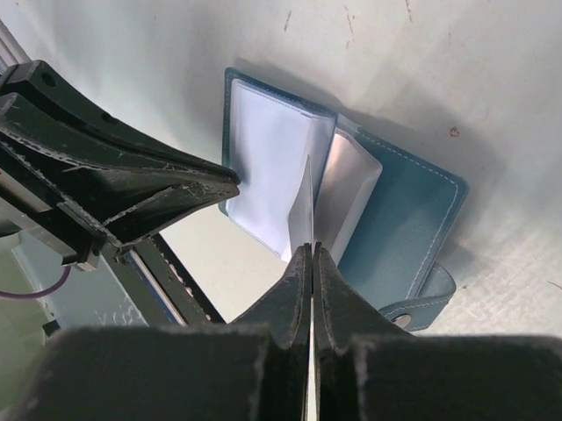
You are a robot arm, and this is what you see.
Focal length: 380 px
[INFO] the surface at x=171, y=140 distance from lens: 0.31 m.
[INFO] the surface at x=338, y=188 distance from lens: 0.18 m.
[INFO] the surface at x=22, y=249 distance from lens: 0.82 m.
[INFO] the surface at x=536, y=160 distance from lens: 0.13 m.
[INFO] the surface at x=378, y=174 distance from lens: 0.17 m.
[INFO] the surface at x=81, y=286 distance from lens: 0.59 m.
